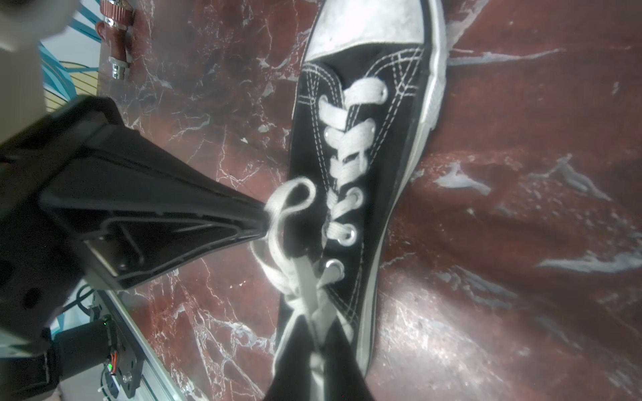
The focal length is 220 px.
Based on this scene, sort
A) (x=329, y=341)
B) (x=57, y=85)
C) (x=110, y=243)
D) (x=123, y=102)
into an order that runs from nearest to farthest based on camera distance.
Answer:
(x=329, y=341), (x=110, y=243), (x=123, y=102), (x=57, y=85)

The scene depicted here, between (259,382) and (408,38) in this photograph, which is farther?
(259,382)

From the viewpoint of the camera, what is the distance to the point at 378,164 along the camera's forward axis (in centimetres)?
11.2

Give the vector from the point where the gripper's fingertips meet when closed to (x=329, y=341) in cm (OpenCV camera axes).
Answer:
(0.4, -0.5, -1.8)

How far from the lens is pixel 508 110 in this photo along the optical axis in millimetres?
114

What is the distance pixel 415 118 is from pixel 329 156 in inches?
1.94

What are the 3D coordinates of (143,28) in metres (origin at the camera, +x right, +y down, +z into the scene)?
(-0.259, -0.238, 0.341)

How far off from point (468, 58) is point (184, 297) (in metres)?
0.342

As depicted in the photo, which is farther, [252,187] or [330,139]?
[252,187]

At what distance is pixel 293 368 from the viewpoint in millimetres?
66

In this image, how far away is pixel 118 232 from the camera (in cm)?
10.0

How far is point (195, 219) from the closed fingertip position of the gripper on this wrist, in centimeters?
7.0

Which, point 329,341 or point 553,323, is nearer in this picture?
point 329,341

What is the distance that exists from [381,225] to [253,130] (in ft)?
0.488

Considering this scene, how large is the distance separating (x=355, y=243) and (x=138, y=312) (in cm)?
40.1

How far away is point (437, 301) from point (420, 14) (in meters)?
0.139

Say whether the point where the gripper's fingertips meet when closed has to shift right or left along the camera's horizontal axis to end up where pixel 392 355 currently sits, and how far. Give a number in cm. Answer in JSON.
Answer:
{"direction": "right", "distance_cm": 4.9}

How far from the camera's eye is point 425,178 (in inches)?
5.27

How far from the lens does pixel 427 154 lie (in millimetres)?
133

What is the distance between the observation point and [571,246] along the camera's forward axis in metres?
0.102

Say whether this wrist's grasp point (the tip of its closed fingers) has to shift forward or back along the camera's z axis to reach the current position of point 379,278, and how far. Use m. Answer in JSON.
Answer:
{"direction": "forward", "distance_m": 0.053}

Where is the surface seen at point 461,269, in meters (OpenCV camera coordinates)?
(0.081, 0.037, 0.124)

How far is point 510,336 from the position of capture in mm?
113

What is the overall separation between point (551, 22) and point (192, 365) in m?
0.400

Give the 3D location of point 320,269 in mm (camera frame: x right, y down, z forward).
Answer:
(3, 32, 108)

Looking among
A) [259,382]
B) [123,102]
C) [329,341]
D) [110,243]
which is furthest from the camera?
[123,102]

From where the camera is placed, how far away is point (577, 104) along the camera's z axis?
0.101m
